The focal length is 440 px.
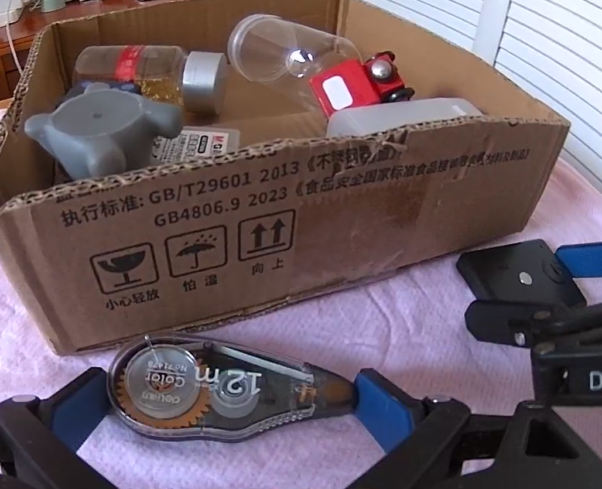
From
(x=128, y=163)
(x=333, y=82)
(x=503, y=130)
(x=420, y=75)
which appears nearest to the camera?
(x=128, y=163)

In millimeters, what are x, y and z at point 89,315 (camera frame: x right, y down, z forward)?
(-72, 24, 135)

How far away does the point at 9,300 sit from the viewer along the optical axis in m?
0.16

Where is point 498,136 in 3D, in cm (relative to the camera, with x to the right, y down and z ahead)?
(8.1, -4.4, 16.1)

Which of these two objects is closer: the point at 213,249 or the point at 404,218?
the point at 213,249

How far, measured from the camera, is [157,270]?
0.14 m

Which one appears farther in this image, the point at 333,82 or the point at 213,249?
the point at 333,82

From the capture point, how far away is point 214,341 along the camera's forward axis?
0.467ft

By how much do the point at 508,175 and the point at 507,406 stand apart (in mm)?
99

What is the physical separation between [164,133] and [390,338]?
4.61 inches

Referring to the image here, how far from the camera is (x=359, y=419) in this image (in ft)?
0.46

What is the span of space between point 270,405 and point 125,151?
0.09m

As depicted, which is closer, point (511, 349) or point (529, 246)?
point (511, 349)

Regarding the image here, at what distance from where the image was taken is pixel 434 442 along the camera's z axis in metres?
0.08

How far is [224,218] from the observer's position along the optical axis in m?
0.13

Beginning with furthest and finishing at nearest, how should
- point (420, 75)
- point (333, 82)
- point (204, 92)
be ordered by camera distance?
1. point (420, 75)
2. point (204, 92)
3. point (333, 82)

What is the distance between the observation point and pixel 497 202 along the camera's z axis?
0.632ft

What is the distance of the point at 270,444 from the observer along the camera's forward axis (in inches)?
5.29

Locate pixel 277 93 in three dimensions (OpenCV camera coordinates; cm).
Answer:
(-1.4, -10.4, 28.9)

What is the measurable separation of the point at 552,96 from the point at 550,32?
0.09m

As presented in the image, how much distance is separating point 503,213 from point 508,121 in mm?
57

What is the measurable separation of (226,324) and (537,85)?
552mm

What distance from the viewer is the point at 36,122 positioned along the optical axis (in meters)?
0.12
